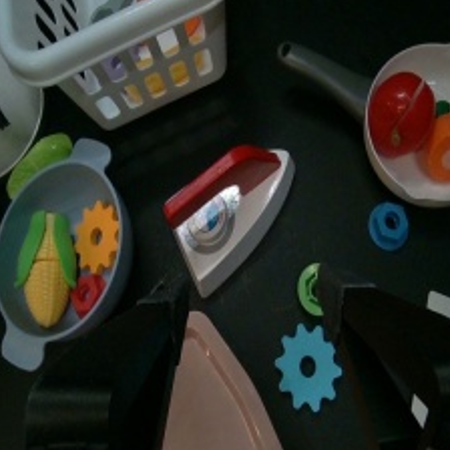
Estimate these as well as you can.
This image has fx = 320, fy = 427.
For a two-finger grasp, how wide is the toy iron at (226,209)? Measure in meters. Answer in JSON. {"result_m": 0.075}
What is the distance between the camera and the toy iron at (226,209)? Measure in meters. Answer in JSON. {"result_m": 0.265}
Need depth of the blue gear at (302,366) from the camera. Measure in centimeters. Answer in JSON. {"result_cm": 25.7}
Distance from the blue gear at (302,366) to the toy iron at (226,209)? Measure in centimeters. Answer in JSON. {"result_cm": 11.5}
